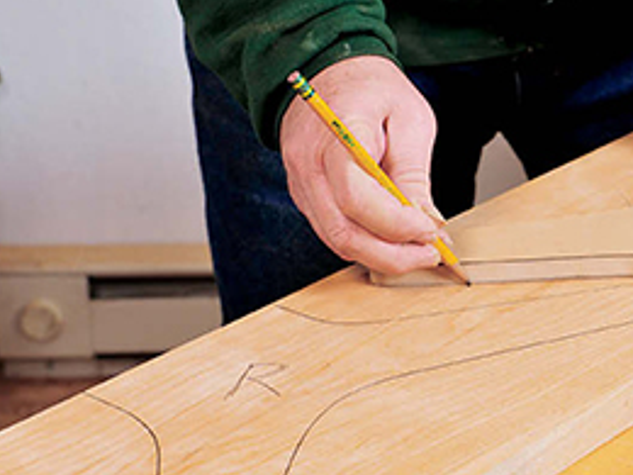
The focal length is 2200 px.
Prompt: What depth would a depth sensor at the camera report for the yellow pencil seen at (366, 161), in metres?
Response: ~1.36 m.

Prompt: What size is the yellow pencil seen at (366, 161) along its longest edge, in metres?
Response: ~0.17 m.

